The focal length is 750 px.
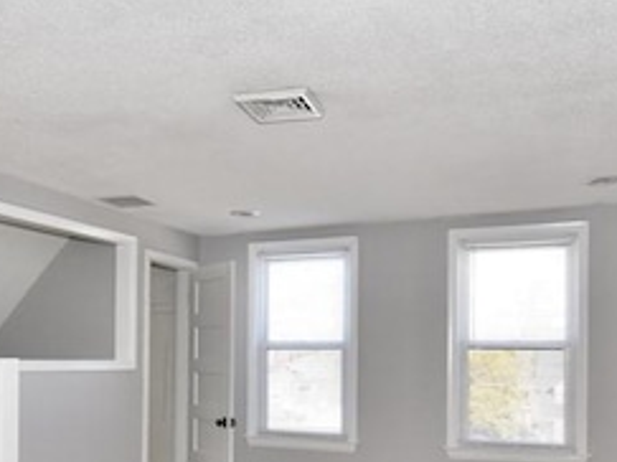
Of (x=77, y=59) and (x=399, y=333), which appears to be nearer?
(x=77, y=59)

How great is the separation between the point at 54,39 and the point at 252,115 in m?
0.97

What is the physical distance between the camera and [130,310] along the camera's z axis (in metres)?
5.28

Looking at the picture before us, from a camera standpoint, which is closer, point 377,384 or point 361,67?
point 361,67

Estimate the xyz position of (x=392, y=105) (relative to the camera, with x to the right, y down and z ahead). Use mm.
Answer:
(332, -495, 3268)

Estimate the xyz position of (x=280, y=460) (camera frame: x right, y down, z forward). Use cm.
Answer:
(-23, 183, 577)

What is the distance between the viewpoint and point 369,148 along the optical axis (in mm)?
3884

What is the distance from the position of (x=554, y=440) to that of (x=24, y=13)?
431 cm

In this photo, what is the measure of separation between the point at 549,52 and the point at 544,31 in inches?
7.1

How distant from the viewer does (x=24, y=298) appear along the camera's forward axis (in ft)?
19.1

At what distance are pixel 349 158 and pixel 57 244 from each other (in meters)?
2.76

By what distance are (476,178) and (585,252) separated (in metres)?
1.22

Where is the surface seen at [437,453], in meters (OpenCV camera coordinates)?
(0.93, 1.62, 5.36)

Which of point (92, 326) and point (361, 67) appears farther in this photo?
point (92, 326)

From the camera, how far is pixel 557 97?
323 centimetres

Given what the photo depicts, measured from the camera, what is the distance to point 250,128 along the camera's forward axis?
3.53 metres

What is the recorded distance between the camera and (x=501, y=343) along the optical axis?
17.6 feet

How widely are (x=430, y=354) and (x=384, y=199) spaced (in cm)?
126

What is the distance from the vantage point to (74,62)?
2770mm

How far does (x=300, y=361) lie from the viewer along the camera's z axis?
5900 mm

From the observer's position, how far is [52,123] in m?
3.41
